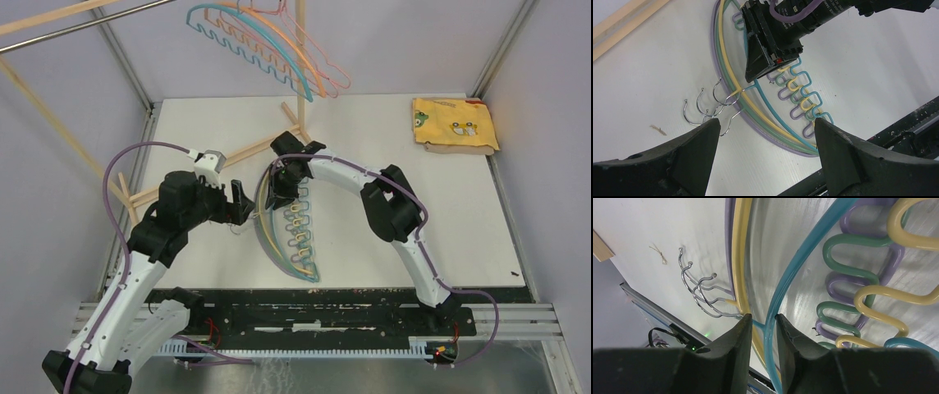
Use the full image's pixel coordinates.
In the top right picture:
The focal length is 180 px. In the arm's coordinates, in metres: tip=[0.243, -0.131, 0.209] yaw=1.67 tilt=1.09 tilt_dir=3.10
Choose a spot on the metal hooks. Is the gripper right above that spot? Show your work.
Metal hooks: pixel (715, 110)
Spot straight below the gripper: (741, 127)
Error right in the picture ≈ -0.050 m
Error up in the picture ≈ 0.032 m
Picture right, in the arm's axes = (cos(yaw), sin(yaw)) = (cos(1.67), sin(1.67)) = (-0.099, 0.995)
Picture up, in the arm's axes = (-sin(yaw), cos(yaw)) = (-0.995, -0.099)
Move = error right × picture right + error up × picture up = -0.050 × (-0.099, 0.995) + 0.032 × (-0.995, -0.099) = (-0.027, -0.053) m
Goal = tip + move = (0.243, -0.131) + (-0.027, -0.053) = (0.216, -0.184) m
Distance to move = √((-0.027)² + (-0.053)²) = 0.059 m
Lined up (within 0.02 m)? 0.059 ≥ 0.02, so no
